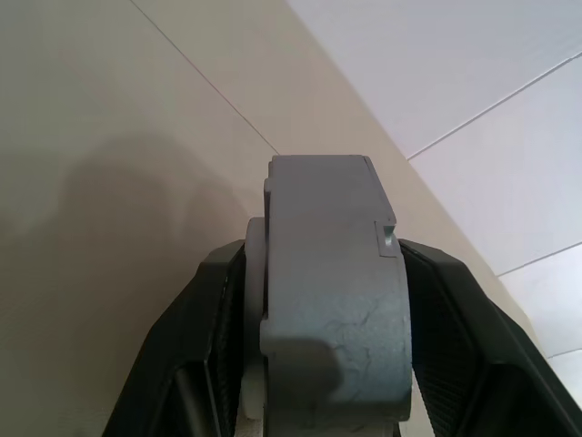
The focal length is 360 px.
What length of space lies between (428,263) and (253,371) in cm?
4.4

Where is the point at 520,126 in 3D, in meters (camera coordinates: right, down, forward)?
(0.368, -0.152, 0.571)

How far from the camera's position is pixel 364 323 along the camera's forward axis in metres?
0.07

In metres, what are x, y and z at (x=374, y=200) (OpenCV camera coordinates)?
(0.019, -0.005, 0.085)

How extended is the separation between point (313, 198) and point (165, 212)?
73mm

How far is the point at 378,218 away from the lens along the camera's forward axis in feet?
0.26

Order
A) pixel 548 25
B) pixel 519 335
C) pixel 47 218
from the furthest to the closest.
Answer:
pixel 548 25, pixel 47 218, pixel 519 335

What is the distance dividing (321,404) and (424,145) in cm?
61.2

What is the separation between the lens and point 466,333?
60 mm

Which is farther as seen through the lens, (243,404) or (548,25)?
(548,25)

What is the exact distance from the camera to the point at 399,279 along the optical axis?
0.07m

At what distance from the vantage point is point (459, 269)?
73 millimetres

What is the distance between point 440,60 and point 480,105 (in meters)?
0.10

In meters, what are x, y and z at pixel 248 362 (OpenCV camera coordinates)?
(-0.009, 0.030, 0.076)

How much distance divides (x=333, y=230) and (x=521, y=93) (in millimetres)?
607

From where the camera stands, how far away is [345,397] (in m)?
0.07

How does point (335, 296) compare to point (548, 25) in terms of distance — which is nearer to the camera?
point (335, 296)

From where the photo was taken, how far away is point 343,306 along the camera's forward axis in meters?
0.07

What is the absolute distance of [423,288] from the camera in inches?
3.00

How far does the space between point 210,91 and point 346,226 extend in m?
0.17

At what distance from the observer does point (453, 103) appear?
22.10 inches

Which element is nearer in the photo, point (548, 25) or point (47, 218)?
point (47, 218)

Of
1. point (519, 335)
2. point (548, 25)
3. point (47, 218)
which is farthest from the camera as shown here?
point (548, 25)
